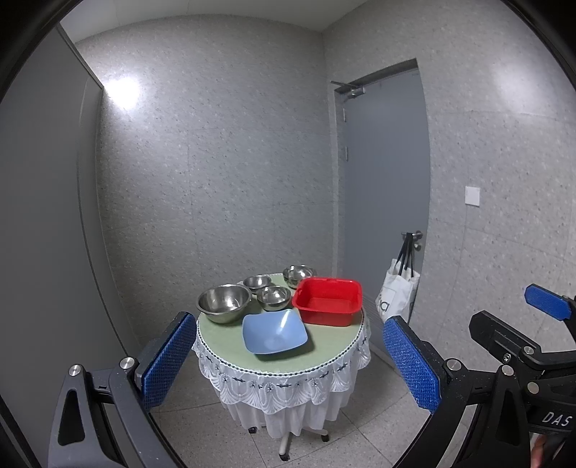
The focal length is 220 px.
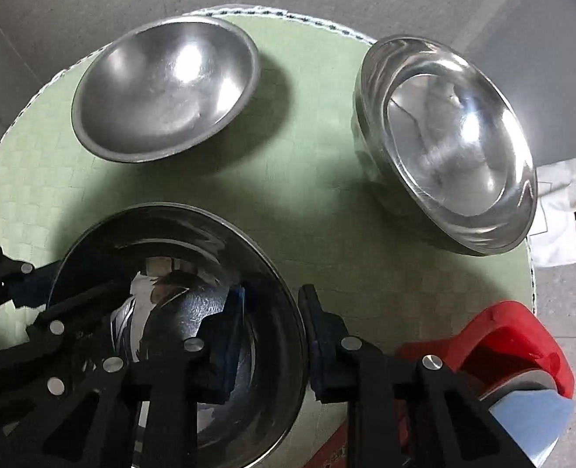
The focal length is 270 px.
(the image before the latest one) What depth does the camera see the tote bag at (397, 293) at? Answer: approximately 135.0 cm
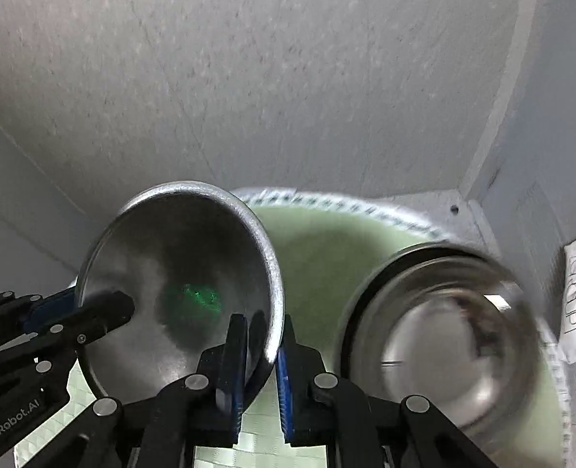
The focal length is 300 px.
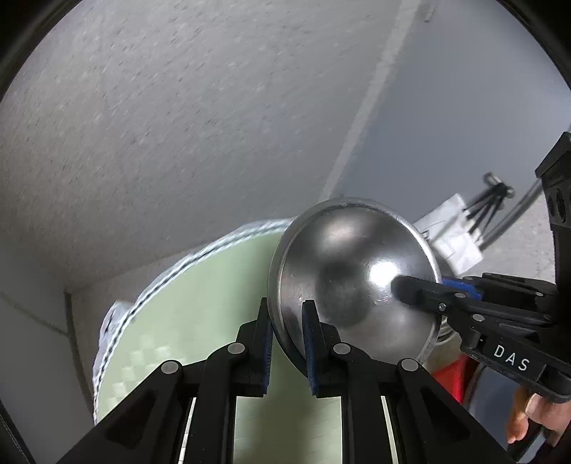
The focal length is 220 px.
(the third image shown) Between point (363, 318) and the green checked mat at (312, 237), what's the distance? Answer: approximately 11.0 cm
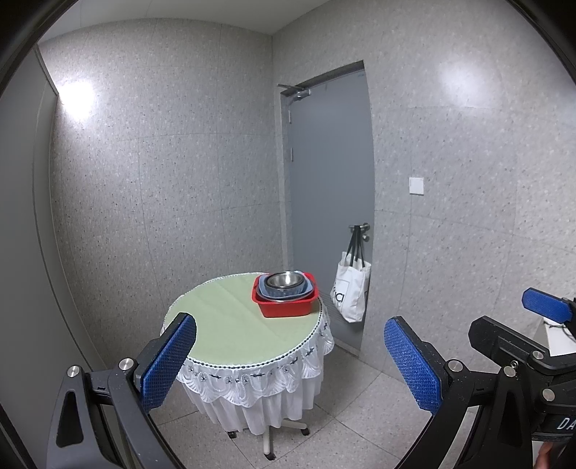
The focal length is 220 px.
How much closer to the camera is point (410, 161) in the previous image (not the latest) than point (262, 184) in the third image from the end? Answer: 31.5 cm
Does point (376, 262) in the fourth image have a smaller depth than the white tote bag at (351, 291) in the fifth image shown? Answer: yes
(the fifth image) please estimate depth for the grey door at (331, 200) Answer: approximately 181.0 cm
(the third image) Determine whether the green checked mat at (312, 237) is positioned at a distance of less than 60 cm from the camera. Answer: yes
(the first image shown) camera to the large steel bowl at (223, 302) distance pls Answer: approximately 93.3 cm
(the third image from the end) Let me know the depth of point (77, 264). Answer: approximately 114.9 cm
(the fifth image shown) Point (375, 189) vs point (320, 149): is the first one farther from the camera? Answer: no
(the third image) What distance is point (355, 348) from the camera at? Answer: approximately 16.2 cm
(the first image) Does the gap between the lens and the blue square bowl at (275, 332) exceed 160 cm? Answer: no
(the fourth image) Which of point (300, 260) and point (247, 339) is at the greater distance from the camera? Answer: point (300, 260)
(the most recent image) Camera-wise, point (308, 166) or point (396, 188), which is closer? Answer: point (396, 188)
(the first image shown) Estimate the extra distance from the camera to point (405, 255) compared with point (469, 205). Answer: approximately 50.1 cm
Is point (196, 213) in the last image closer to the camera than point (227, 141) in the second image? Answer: no
